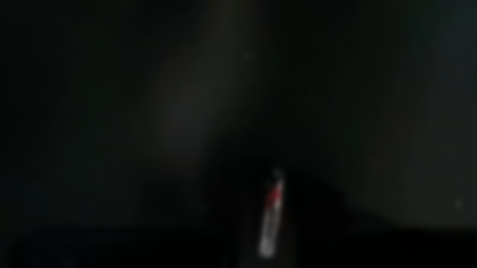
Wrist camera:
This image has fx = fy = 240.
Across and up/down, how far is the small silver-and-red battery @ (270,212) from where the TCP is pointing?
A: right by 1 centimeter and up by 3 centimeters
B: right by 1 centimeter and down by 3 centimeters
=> B
